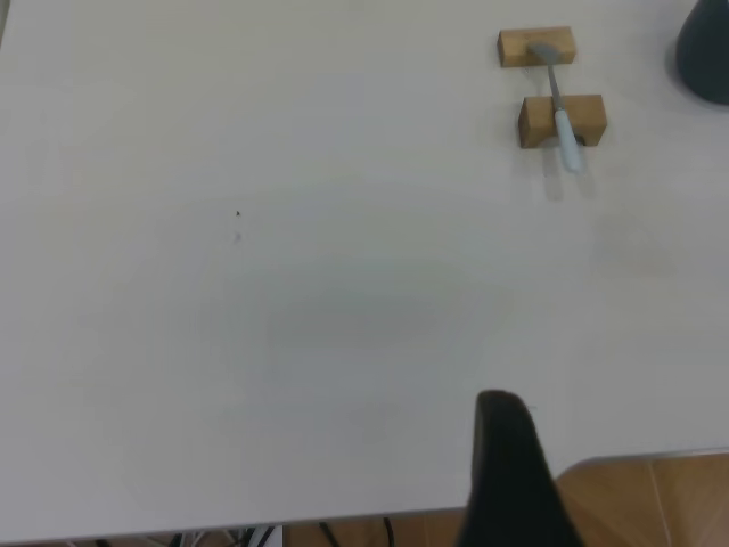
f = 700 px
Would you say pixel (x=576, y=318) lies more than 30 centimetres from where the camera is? Yes.
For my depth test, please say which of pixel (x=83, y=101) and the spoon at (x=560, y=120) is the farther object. Pixel (x=83, y=101).
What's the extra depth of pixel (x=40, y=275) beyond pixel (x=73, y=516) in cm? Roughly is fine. ~8 centimetres.
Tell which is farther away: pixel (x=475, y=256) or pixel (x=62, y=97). Pixel (x=62, y=97).
